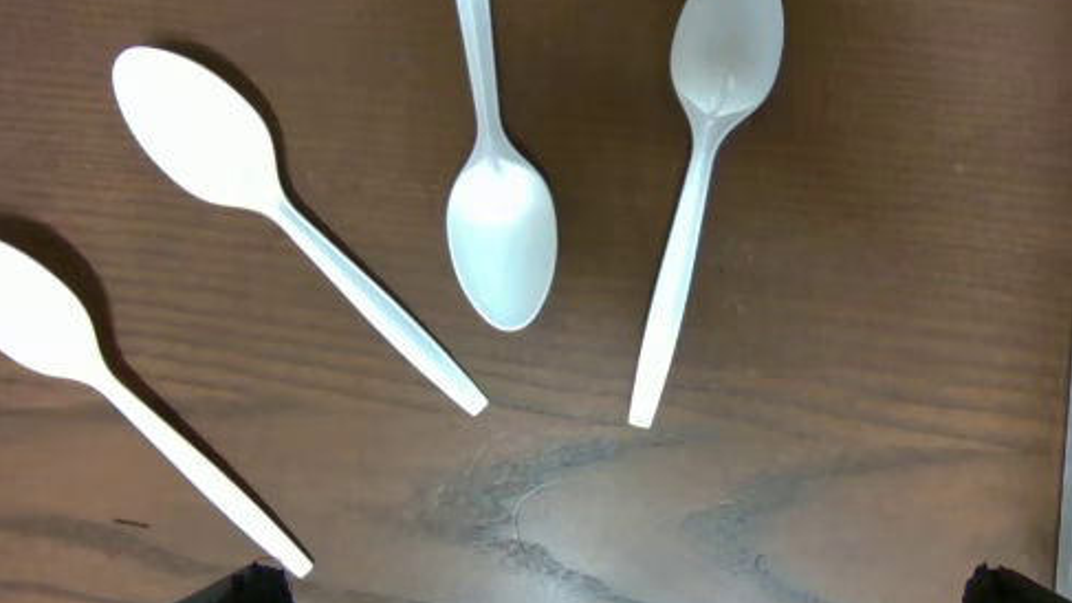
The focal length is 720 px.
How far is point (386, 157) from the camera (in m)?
0.252
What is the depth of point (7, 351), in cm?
25.2
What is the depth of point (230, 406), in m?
0.259
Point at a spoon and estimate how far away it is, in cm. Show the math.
Pixel: (197, 124)
Opposite edges: (122, 53), (480, 411)
Size in pixels = sqrt((480 - 122)**2 + (411 - 53)**2) = 506 px
Actual size ~ 17.2 cm
Distance from the camera = focal length * actual size / size in pixels = 720 * 17.2 / 506 = 24.5 cm
